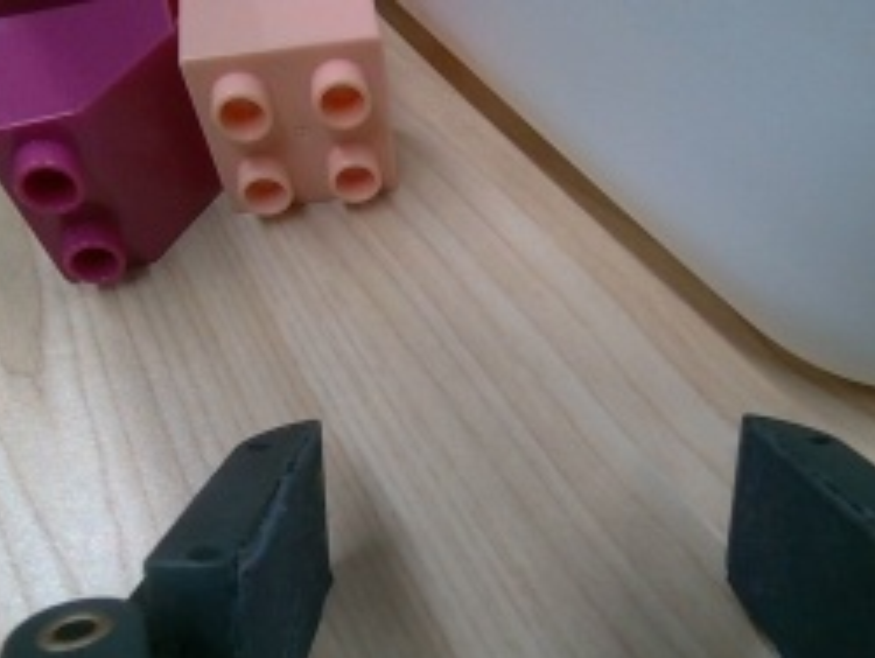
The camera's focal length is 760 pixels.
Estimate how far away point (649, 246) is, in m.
0.139
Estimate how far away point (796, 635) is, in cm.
7.9
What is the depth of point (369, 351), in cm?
12.7
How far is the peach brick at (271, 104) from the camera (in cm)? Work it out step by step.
Real span ≈ 3.0 cm
Edge pixels: (198, 111), (386, 94)
Apparent span = √((386 − 198)² + (111 − 94)²) = 189 px
Distance from the camera = focal length × real span / apparent span = 760 × 3.0 / 189 = 12.1 cm
